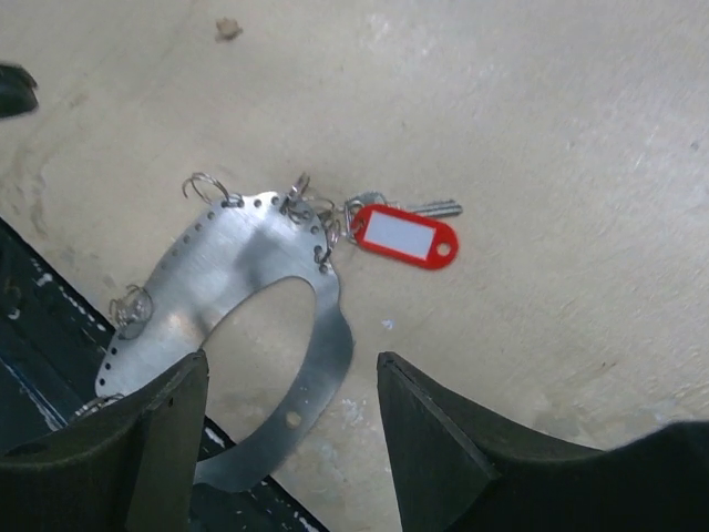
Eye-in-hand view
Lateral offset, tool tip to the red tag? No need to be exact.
right by 5 centimetres
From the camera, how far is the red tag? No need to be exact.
22 centimetres
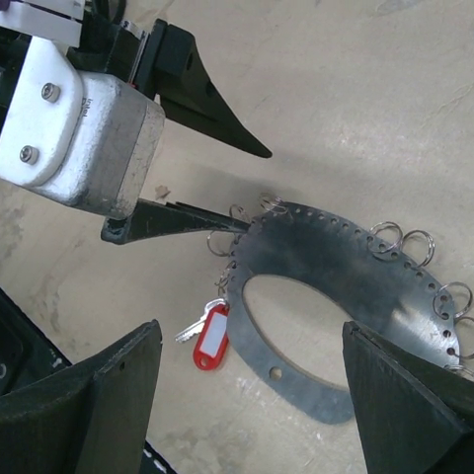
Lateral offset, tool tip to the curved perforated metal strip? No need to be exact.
right by 4 centimetres
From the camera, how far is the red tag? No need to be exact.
31 centimetres
